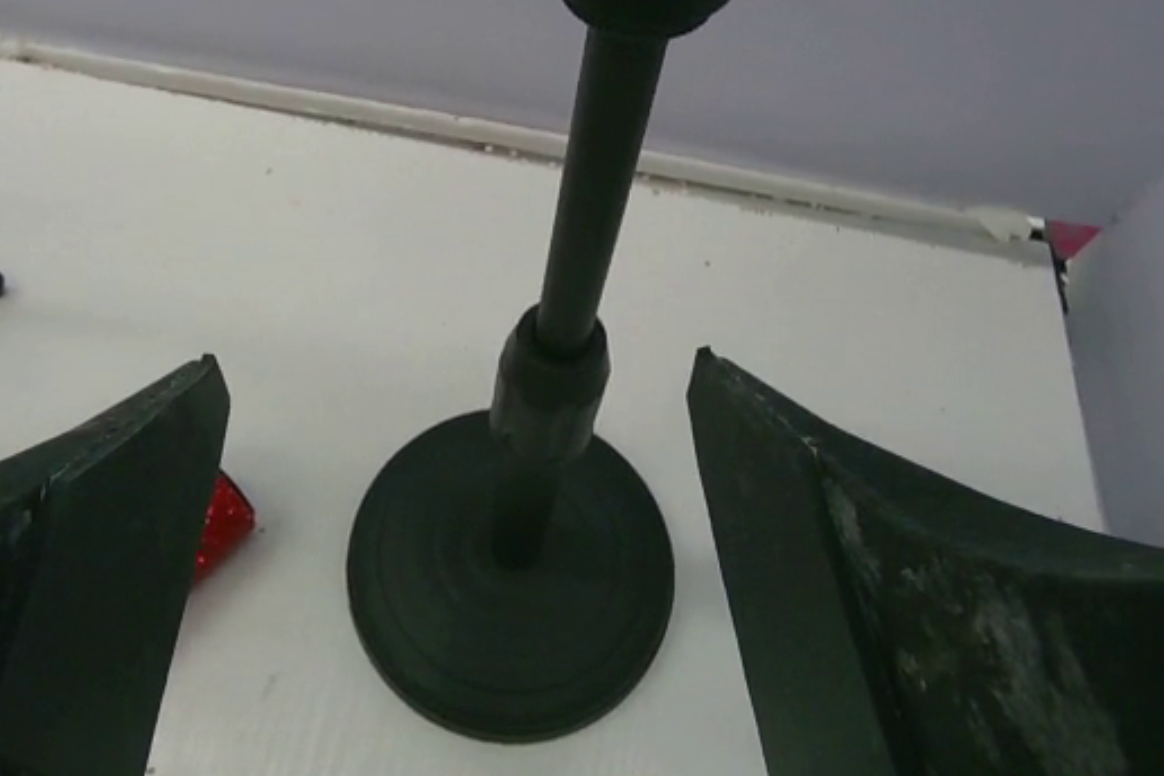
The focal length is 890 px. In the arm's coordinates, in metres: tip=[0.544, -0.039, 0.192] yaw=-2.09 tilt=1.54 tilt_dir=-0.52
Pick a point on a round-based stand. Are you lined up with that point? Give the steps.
Round-based stand: pixel (501, 655)
Spot straight below the gripper: (438, 646)
Gap right in the image: about 0.018 m
Gap up in the image: about -0.002 m
Image right, in the arm's axes = (cos(yaw), sin(yaw)) = (cos(-2.09), sin(-2.09)) = (-0.496, -0.868)
Image up, in the arm's axes = (-sin(yaw), cos(yaw)) = (0.868, -0.496)
Move = gap right * image right + gap up * image up = 0.018 * (-0.496, -0.868) + (-0.002) * (0.868, -0.496) = (-0.011, -0.015) m
Target = tip + move = (0.544, -0.039) + (-0.011, -0.015) = (0.533, -0.054) m
Length of the move = sqrt((-0.011)^2 + (-0.015)^2) = 0.019 m
Lined up (within 0.02 m)? 0.019 < 0.02, so yes
